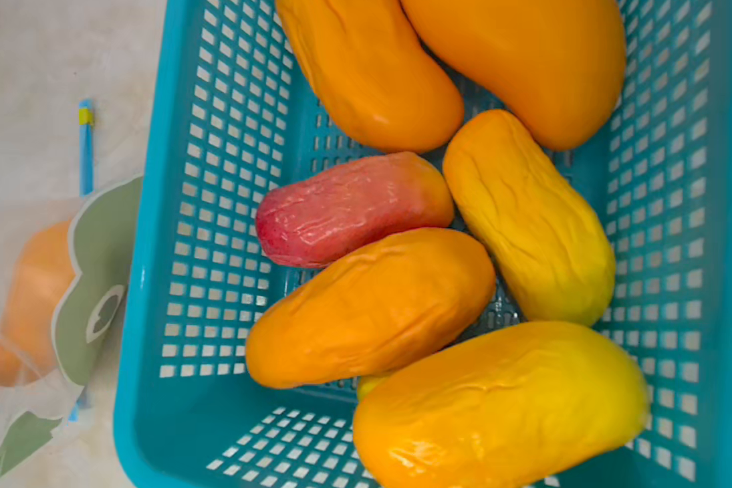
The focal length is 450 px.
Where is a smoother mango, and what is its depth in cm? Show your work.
Location: (540, 230)
Endpoints: (470, 122), (595, 320)
Span in pixels = sqrt((595 - 470)^2 + (320 - 122)^2) = 234 px
Physical span ≈ 11.1 cm
Depth = focal length * physical span / span in pixels = 450 * 11.1 / 234 = 21.3 cm
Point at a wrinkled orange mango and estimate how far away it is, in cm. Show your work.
Location: (388, 96)
Endpoints: (305, 76), (404, 17)
Span in pixels = sqrt((404 - 305)^2 + (76 - 17)^2) = 115 px
Physical span ≈ 6.3 cm
Depth = focal length * physical span / span in pixels = 450 * 6.3 / 115 = 24.7 cm
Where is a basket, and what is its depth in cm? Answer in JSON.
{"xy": [236, 450], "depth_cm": 24.2}
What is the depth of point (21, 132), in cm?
44.6
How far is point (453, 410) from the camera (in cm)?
17.3
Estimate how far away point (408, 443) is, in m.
0.18
